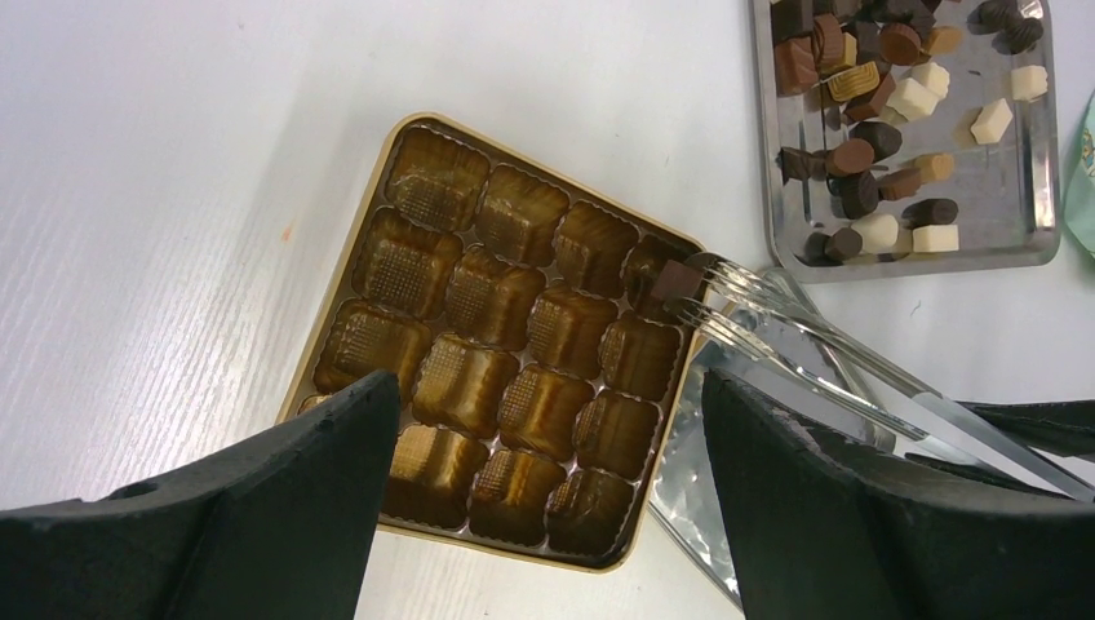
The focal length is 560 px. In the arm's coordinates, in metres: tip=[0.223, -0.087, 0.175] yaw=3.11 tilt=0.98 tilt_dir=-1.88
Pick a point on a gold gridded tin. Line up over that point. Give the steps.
Gold gridded tin: at (488, 300)
Where the gripper would land: (437, 359)
Gap right in the image ≈ 0.028 m
Gap up in the image ≈ 0.031 m
Image right, in the arm's axes = (cos(yaw), sin(yaw)) = (cos(3.11), sin(3.11)) = (-1.000, 0.032)
Image up, in the arm's axes = (-sin(yaw), cos(yaw)) = (-0.032, -1.000)
Move = gap right × image right + gap up × image up = 0.028 × (-1.000, 0.032) + 0.031 × (-0.032, -1.000) = (-0.029, -0.030) m
New position = tip + move = (0.223, -0.087) + (-0.029, -0.030) = (0.194, -0.117) m
Distance to move = √((-0.029)² + (-0.030)²) = 0.042 m
Lined up before moving (within 0.02 m)? 0.042 ≥ 0.02, so no
